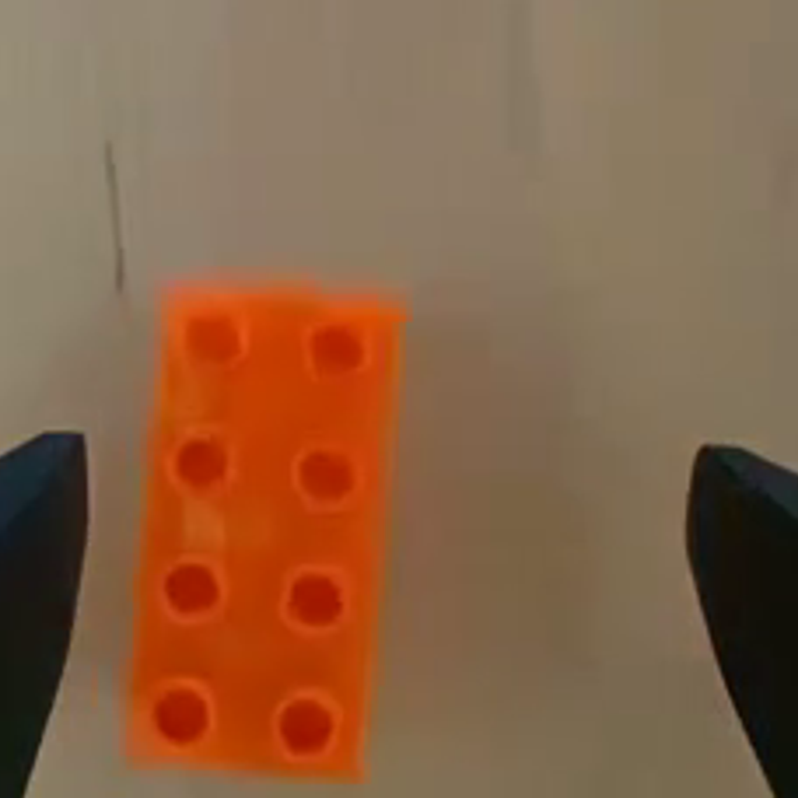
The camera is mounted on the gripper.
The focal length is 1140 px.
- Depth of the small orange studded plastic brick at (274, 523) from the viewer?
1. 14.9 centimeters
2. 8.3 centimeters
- 1
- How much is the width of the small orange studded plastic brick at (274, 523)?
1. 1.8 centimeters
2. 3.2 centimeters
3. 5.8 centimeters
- 2
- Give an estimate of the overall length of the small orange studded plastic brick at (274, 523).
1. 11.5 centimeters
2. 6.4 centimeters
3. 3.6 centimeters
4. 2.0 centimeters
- 2
